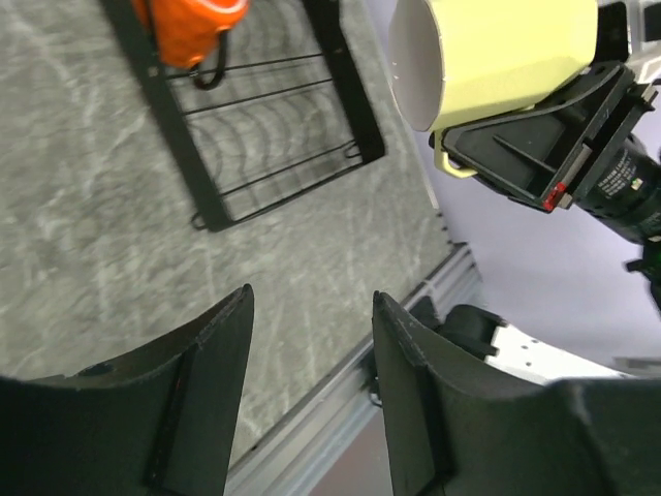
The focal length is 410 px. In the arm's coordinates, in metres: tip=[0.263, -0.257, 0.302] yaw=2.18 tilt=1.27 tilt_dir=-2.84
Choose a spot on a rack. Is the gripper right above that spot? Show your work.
Rack: pixel (258, 142)
Where the gripper would land: (95, 329)
Gap right in the picture ≈ 0.145 m
Gap up in the picture ≈ 0.236 m
Picture right, in the arm's axes = (cos(yaw), sin(yaw)) = (cos(2.18), sin(2.18)) = (-0.572, 0.820)
Picture up, in the arm's axes = (-sin(yaw), cos(yaw)) = (-0.820, -0.572)
Move = gap right × picture right + gap up × picture up = 0.145 × (-0.572, 0.820) + 0.236 × (-0.820, -0.572) = (-0.276, -0.016) m
Target = tip + move = (0.263, -0.257) + (-0.276, -0.016) = (-0.013, -0.273) m
Distance to move = √((-0.276)² + (-0.016)²) = 0.276 m
Lined up (within 0.02 m)? 0.276 ≥ 0.02, so no
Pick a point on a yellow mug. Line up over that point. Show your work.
Yellow mug: pixel (471, 59)
Where the gripper would land: (95, 329)
Gap right in the picture ≈ 0.088 m
Gap up in the picture ≈ 0.140 m
Picture right, in the arm's axes = (cos(yaw), sin(yaw)) = (cos(2.18), sin(2.18)) = (-0.572, 0.820)
Picture up, in the arm's axes = (-sin(yaw), cos(yaw)) = (-0.820, -0.572)
Move = gap right × picture right + gap up × picture up = 0.088 × (-0.572, 0.820) + 0.140 × (-0.820, -0.572) = (-0.165, -0.008) m
Target = tip + move = (0.263, -0.257) + (-0.165, -0.008) = (0.098, -0.265) m
Distance to move = √((-0.165)² + (-0.008)²) = 0.165 m
Already lined up (within 0.02 m)? 0.165 ≥ 0.02, so no
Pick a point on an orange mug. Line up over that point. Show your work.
Orange mug: pixel (189, 28)
Where the gripper would land: (95, 329)
Gap right in the picture ≈ 0.012 m
Gap up in the picture ≈ 0.260 m
Picture right, in the arm's axes = (cos(yaw), sin(yaw)) = (cos(2.18), sin(2.18)) = (-0.572, 0.820)
Picture up, in the arm's axes = (-sin(yaw), cos(yaw)) = (-0.820, -0.572)
Move = gap right × picture right + gap up × picture up = 0.012 × (-0.572, 0.820) + 0.260 × (-0.820, -0.572) = (-0.220, -0.139) m
Target = tip + move = (0.263, -0.257) + (-0.220, -0.139) = (0.043, -0.396) m
Distance to move = √((-0.220)² + (-0.139)²) = 0.260 m
Already lined up (within 0.02 m)? 0.260 ≥ 0.02, so no
